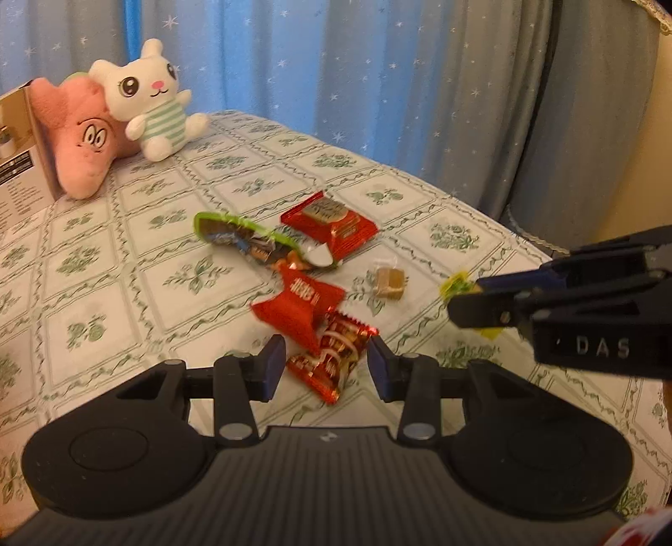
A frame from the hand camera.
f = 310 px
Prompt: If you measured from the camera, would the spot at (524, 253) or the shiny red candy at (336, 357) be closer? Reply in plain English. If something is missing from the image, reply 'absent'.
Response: Closer: the shiny red candy at (336, 357)

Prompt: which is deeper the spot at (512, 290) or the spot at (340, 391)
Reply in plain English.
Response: Probably the spot at (340, 391).

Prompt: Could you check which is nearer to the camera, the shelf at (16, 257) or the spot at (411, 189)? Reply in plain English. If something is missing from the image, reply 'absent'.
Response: absent

